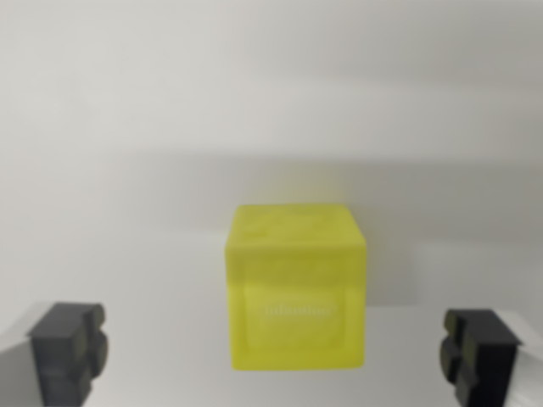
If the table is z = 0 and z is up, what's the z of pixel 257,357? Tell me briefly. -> Its height is 0.047 m.
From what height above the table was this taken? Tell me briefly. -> It's 0.199 m up.
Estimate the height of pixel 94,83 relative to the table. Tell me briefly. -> It's 0.000 m up.
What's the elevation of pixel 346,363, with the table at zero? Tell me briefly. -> It's 0.046 m up.
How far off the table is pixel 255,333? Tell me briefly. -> Its height is 0.047 m.
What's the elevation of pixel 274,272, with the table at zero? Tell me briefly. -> It's 0.048 m up.
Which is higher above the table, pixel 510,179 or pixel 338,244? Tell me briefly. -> It's pixel 338,244.
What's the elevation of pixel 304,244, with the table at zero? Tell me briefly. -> It's 0.046 m up.
